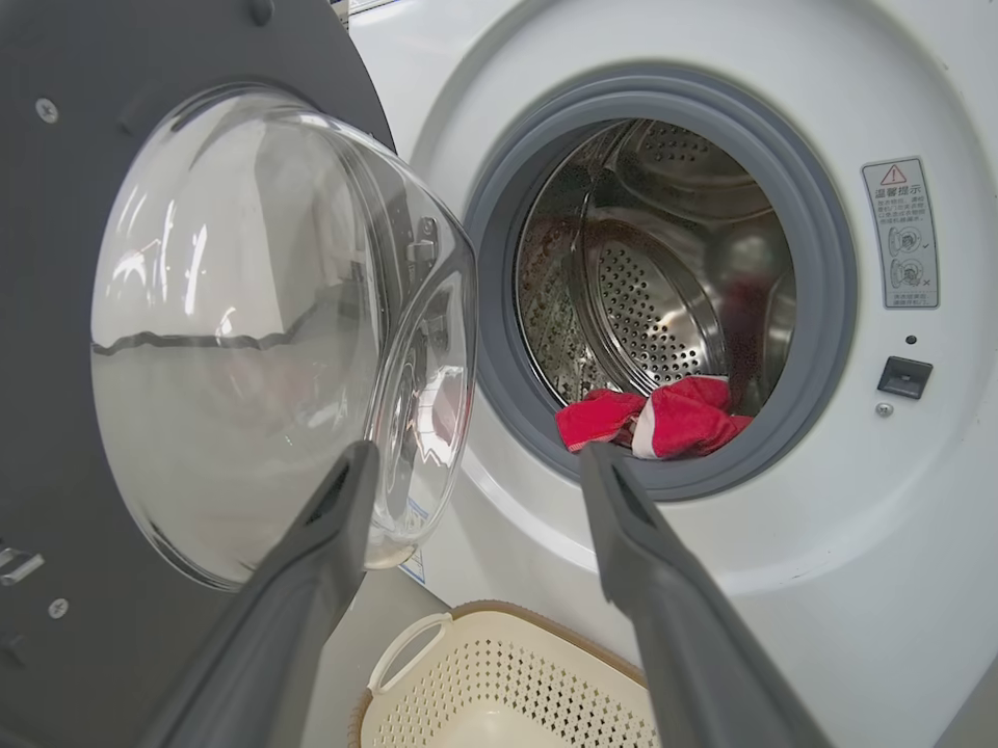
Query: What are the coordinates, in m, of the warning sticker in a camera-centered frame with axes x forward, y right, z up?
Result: 0.261, 0.233, 0.125
